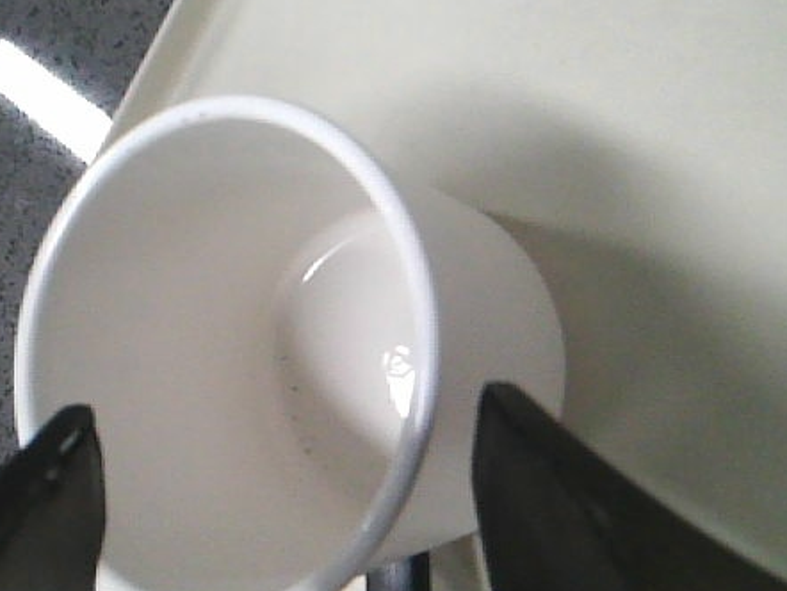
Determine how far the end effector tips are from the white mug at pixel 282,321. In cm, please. 14
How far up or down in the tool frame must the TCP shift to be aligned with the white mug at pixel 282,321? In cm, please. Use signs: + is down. 5
